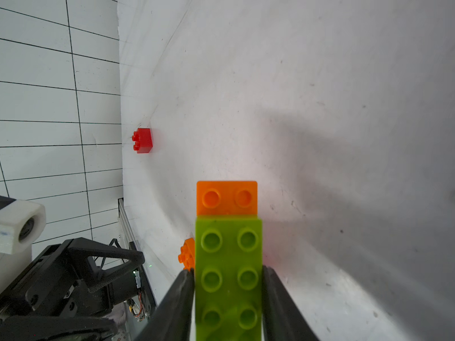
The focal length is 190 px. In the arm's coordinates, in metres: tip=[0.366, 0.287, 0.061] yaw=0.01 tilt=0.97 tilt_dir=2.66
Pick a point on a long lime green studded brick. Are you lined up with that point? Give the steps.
Long lime green studded brick: at (229, 280)
Going straight down, the gripper lands at: (228, 279)
Error right in the image ≈ 0.007 m
Error up in the image ≈ 0.006 m
Image right, in the arm's axes = (cos(yaw), sin(yaw)) = (cos(0.01), sin(0.01)) = (1.000, 0.010)
Image up, in the arm's axes = (-sin(yaw), cos(yaw)) = (-0.010, 1.000)
Move = error right × image right + error up × image up = 0.007 × (1.000, 0.010) + 0.006 × (-0.010, 1.000) = (0.007, 0.006) m
New position = tip + move = (0.366, 0.287) + (0.007, 0.006) = (0.373, 0.293) m
Distance to move = √(0.007² + 0.006²) = 0.009 m
Lined up (within 0.02 m)? 0.009 < 0.02, so yes
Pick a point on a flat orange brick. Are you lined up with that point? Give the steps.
Flat orange brick: at (225, 197)
Going straight down, the gripper lands at: (228, 279)
Error right in the image ≈ -0.002 m
Error up in the image ≈ 0.039 m
Image right, in the arm's axes = (cos(yaw), sin(yaw)) = (cos(0.01), sin(0.01)) = (1.000, 0.010)
Image up, in the arm's axes = (-sin(yaw), cos(yaw)) = (-0.010, 1.000)
Move = error right × image right + error up × image up = -0.002 × (1.000, 0.010) + 0.039 × (-0.010, 1.000) = (-0.002, 0.039) m
New position = tip + move = (0.366, 0.287) + (-0.002, 0.039) = (0.364, 0.326) m
Distance to move = √((-0.002)² + 0.039²) = 0.039 m
Lined up (within 0.02 m)? 0.039 ≥ 0.02, so no
